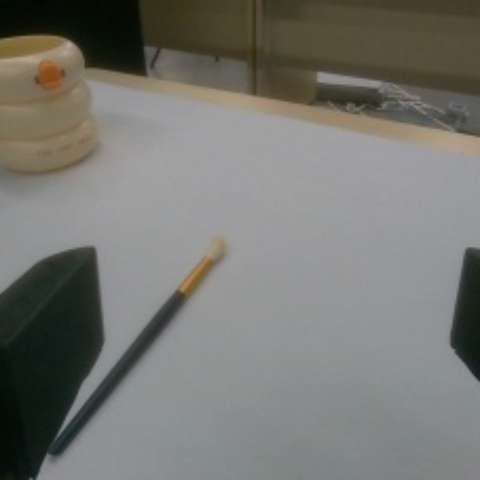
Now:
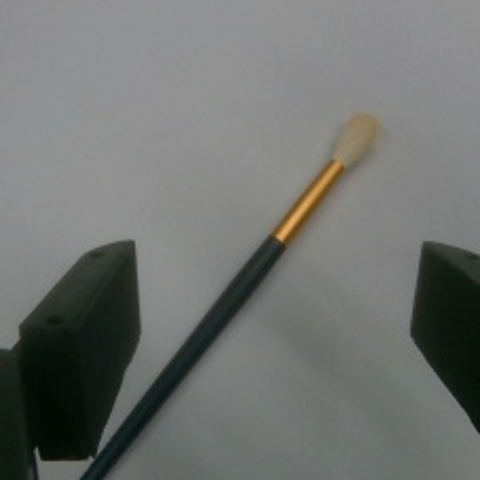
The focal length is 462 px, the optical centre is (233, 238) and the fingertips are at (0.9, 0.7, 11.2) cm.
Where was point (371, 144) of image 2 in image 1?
[223, 251]
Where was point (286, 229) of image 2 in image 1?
[184, 286]
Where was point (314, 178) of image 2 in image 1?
[197, 264]
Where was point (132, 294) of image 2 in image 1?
[92, 301]
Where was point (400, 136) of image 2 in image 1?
[241, 247]
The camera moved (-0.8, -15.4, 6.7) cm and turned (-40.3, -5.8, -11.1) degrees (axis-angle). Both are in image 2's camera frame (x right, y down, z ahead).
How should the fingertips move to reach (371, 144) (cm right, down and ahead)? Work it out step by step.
Same point in image 1: (223, 251)
Lens distortion: small
Corrected for the turn = (223, 251) rotated by (40.3, 5.8, 11.1) degrees = (312, -128)
Shift in y = -128 − 144 = -272 px
Pixels from centre = -128 − 238 = -366 px
Depth = (focal length × move down − pixels from centre × move ahead) ÷ shift = (462 × (-15.4) − (-366) × 6.7) ÷ (-272) = (-7114.8 − (-2452.2)) ÷ (-272) = -4662.6 ÷ (-272) = 17.1 cm
Right of the camera = (x − centre x) × depth ÷ focal length = (371 − 233) × 17.1 ÷ 462 = 5.1 cm
Down from the camera = (y − centre y) × depth ÷ focal length = (144 − 238) × 17.1 ÷ 462 = -3.5 cm
From the fingertips = (right, down, depth) − fingertips = (5.1, -3.5, 17.1) − (0.9, 0.7, 11.2) = (4.2, -4.2, 5.9) cm
Would closing now pinch that exact spot? no
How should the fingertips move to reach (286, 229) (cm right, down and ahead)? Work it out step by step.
Same point in image 1: (184, 286)
Lens distortion: small
Corrected for the turn = (184, 286) rotated by (40.3, 5.8, 11.1) degrees = (255, -83)
Shift in y = -83 − 229 = -312 px
Pixels from centre = -83 − 238 = -321 px
Depth = (focal length × move down − pixels from centre × move ahead) ÷ shift = (462 × (-15.4) − (-321) × 6.7) ÷ (-312) = (-7114.8 − (-2150.7)) ÷ (-312) = -4964.1 ÷ (-312) = 15.9 cm
Right of the camera = (x − centre x) × depth ÷ focal length = (286 − 233) × 15.9 ÷ 462 = 1.8 cm
Down from the camera = (y − centre y) × depth ÷ focal length = (229 − 238) × 15.9 ÷ 462 = -0.3 cm
From the fingertips = (right, down, depth) − fingertips = (1.8, -0.3, 15.9) − (0.9, 0.7, 11.2) = (0.9, -1.0, 4.7) cm
Would closing now pinch that exact spot? no
